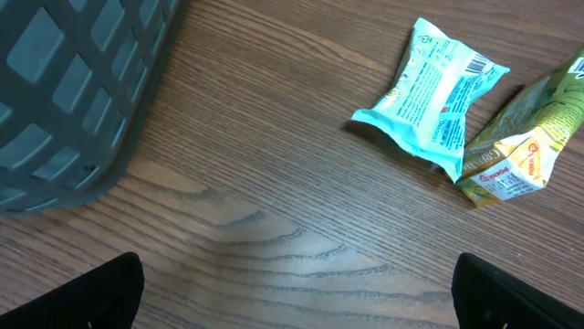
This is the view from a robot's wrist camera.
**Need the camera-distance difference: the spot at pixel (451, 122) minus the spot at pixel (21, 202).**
Roughly 0.082 m farther from the camera.

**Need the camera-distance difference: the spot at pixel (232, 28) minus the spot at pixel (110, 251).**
Roughly 0.068 m farther from the camera.

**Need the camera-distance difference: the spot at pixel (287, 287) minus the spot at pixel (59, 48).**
Roughly 0.086 m farther from the camera.

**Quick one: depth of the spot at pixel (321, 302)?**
Maybe 0.190 m.

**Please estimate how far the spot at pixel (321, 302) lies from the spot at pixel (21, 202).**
My estimate is 0.168 m.

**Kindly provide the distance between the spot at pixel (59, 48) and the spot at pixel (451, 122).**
Roughly 0.225 m in a straight line.

